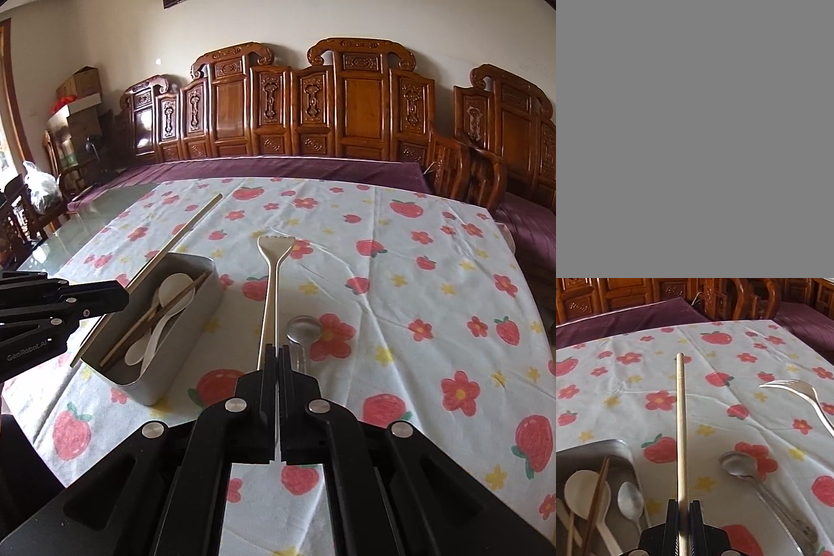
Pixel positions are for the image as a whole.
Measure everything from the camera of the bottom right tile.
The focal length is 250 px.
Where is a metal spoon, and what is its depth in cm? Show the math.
Location: (631, 501)
Endpoints: (618, 508), (644, 508)
Span in the image = 644 - 618 = 26 px
Real span ≈ 2.9 cm
Distance = focal length × real span / span in the image = 250 × 2.9 / 26 = 27.9 cm
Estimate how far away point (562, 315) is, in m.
0.997
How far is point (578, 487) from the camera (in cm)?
26.9
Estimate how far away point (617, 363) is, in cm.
49.8
